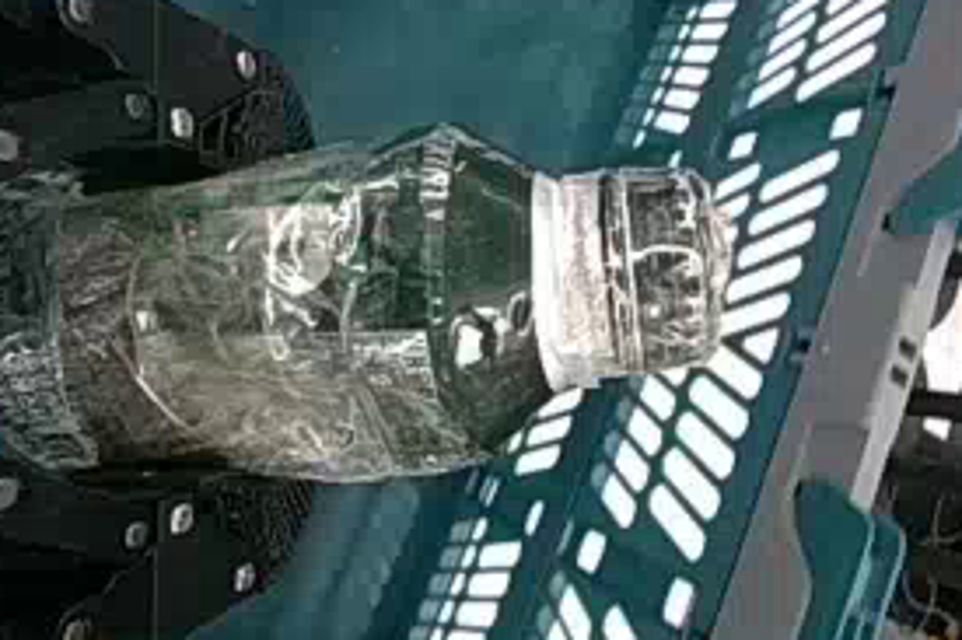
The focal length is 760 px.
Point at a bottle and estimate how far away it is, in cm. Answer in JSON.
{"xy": [316, 316], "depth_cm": 13.4}
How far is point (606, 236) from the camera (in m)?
0.140
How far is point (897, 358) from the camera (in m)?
0.207
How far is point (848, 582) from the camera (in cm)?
18.6
